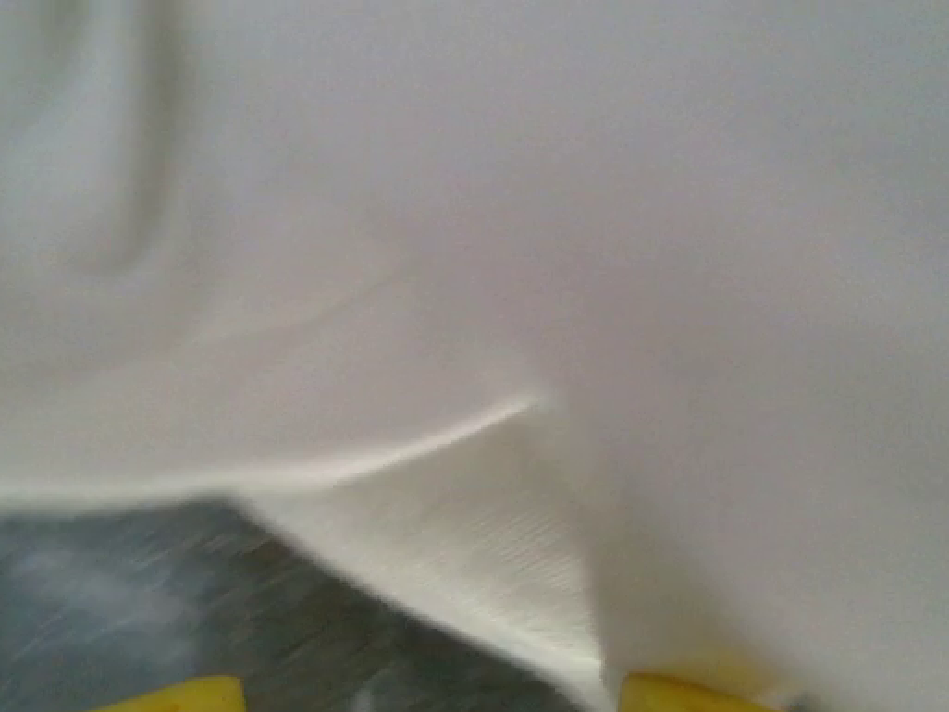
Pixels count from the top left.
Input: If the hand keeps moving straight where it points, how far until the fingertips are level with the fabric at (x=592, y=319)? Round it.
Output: around 0.02m
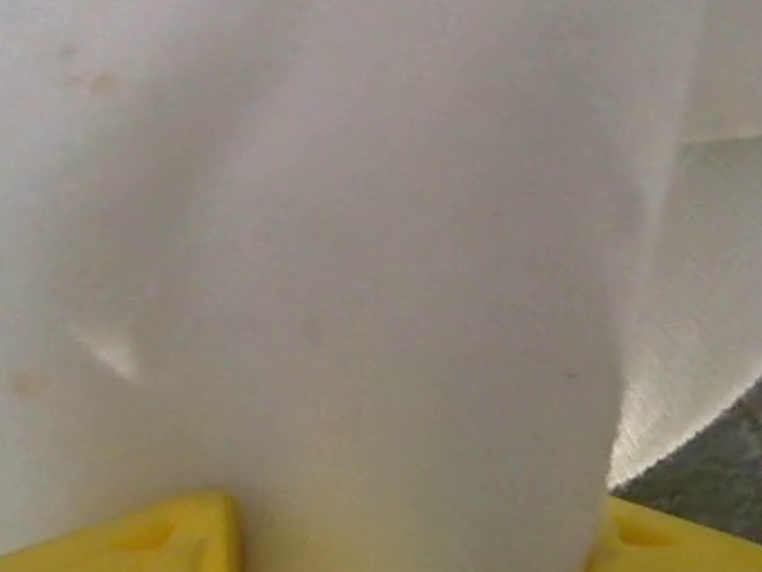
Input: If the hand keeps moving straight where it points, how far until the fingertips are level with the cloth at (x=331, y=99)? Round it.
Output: around 0.02m
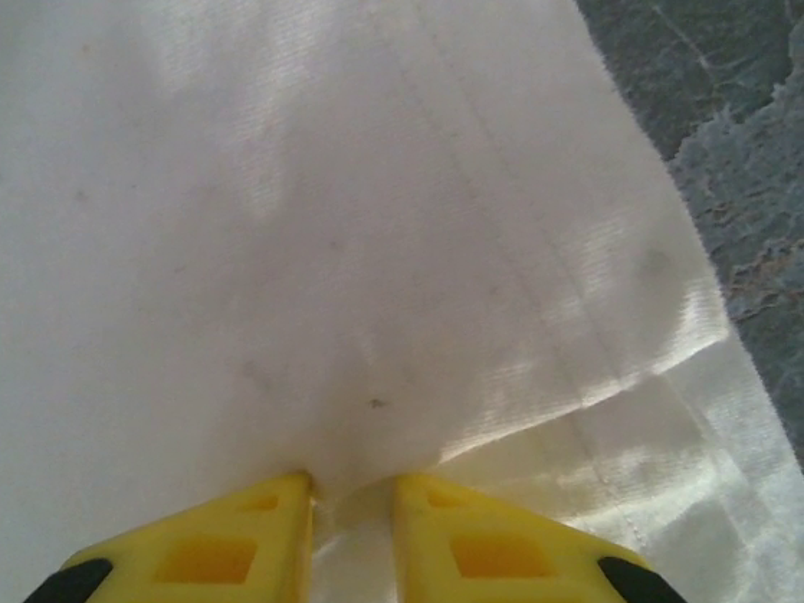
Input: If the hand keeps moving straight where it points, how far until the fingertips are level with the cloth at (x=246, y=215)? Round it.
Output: around 0.02m
